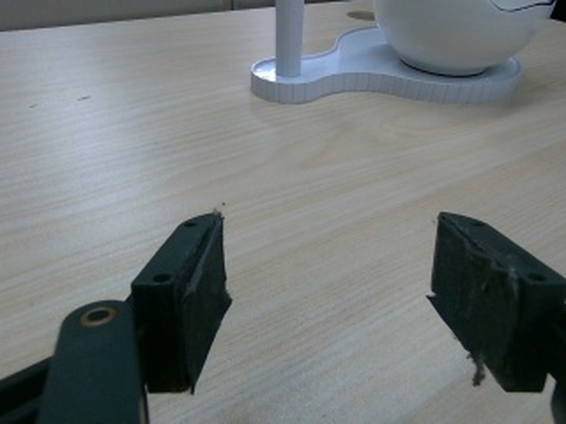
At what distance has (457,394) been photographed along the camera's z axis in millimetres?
122

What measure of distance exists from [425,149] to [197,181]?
0.143m

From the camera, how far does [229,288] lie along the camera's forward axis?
15.3cm

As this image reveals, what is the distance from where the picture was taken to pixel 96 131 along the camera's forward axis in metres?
0.245

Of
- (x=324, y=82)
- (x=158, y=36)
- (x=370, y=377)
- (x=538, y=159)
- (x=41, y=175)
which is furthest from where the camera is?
(x=158, y=36)

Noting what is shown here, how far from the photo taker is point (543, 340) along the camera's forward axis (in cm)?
6.8

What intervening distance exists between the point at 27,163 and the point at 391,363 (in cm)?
21.2

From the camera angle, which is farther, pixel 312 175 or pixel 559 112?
pixel 559 112

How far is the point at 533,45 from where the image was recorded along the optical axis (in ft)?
1.419

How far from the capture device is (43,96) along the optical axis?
0.927 ft

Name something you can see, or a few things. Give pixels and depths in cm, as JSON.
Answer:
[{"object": "bowl", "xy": [457, 36], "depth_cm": 26.3}]

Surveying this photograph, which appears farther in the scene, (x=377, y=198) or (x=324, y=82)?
(x=324, y=82)

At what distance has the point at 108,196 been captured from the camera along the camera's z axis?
0.195 meters

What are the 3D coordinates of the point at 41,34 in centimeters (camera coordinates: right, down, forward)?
(-24.2, -17.9, 39.4)

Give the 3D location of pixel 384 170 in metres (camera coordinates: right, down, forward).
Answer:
(0.060, -0.024, 0.222)

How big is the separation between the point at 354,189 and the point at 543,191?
110 mm

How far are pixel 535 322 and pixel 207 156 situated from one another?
7.50 inches

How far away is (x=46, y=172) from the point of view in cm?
21.0
